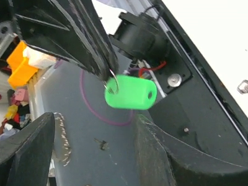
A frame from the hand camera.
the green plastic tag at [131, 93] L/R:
right
